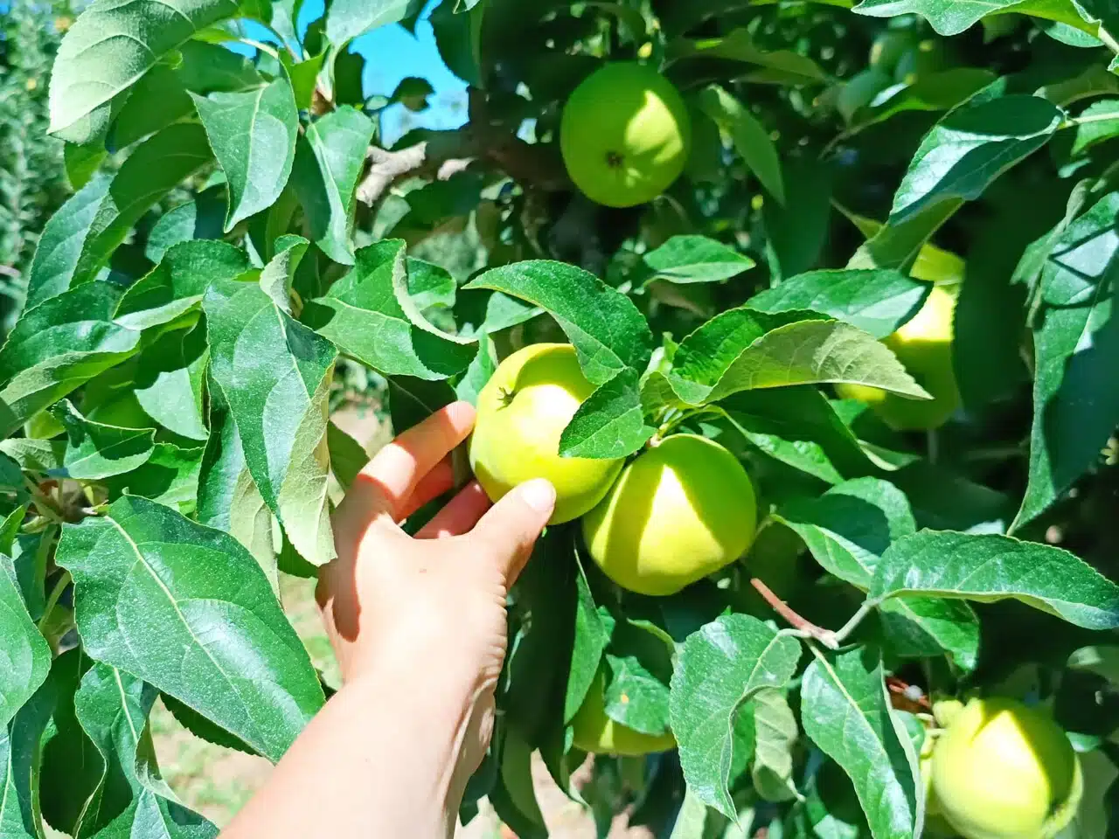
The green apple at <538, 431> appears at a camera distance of 0.47 metres.
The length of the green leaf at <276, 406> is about 0.10 metres.
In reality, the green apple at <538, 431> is 0.07 metres wide.
